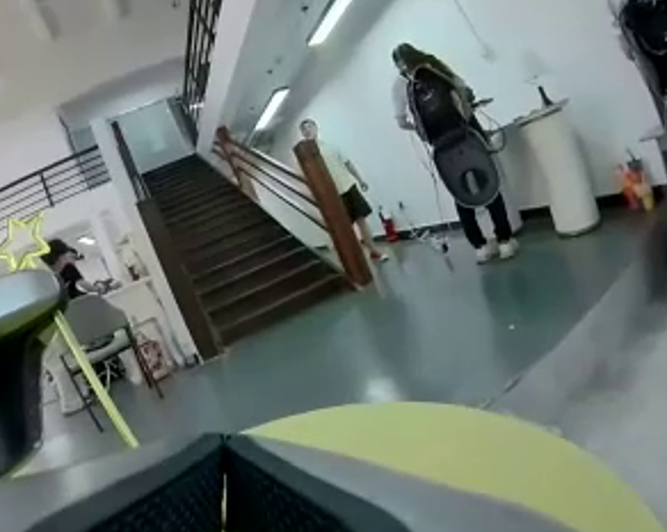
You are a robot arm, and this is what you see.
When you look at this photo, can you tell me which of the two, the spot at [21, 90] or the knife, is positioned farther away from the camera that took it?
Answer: knife not found
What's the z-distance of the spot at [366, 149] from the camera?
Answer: 3.96 metres
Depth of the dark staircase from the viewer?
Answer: 3.26 metres
